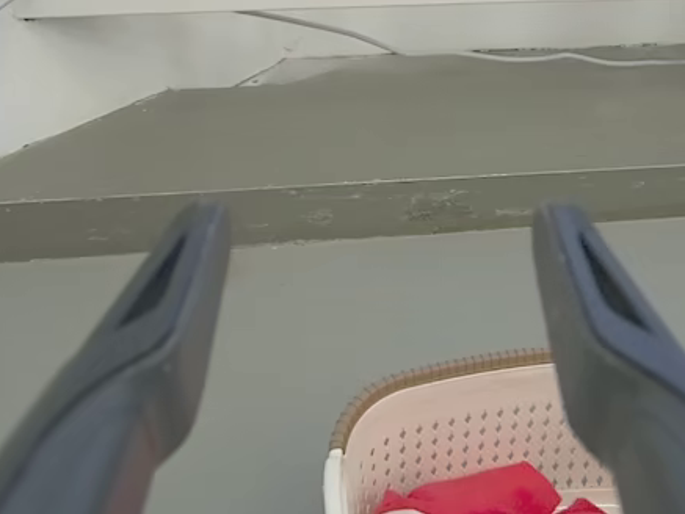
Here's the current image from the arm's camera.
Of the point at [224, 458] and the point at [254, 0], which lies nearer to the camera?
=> point at [224, 458]
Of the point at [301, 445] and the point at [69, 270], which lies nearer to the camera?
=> point at [301, 445]
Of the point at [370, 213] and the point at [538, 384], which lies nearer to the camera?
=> point at [538, 384]
